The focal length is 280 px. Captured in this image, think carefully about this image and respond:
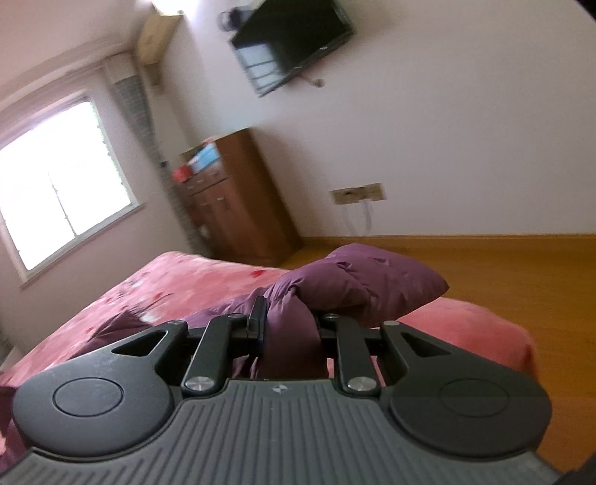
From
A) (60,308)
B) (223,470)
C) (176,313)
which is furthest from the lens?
(60,308)

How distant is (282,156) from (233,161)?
0.304 metres

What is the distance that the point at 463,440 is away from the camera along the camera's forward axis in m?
0.039

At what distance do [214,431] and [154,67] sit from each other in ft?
10.075

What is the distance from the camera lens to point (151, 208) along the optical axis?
2279mm

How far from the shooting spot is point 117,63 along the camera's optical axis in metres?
1.902

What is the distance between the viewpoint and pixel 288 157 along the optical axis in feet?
5.221

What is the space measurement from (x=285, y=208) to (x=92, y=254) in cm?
173.2

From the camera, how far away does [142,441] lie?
3.8 centimetres

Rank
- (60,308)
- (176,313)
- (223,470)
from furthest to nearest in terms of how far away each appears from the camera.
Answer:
(60,308)
(176,313)
(223,470)

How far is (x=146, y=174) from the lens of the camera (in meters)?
2.240

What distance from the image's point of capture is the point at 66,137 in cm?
184.8

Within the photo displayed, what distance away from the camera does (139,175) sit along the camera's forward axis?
7.246 feet

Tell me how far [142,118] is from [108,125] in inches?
13.87

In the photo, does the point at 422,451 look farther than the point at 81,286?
No

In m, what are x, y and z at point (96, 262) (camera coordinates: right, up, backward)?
(-1.703, -0.122, -1.999)

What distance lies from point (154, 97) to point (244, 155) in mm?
1447

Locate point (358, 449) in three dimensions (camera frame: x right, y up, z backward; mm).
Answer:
(13, -40, -43)

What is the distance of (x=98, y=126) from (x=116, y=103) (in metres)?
0.275

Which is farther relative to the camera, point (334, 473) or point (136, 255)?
point (136, 255)

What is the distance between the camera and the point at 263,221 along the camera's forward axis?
175.0cm

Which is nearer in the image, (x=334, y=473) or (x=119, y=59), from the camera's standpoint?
(x=334, y=473)

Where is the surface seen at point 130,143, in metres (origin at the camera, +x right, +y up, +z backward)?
(-1.492, 0.970, -2.138)
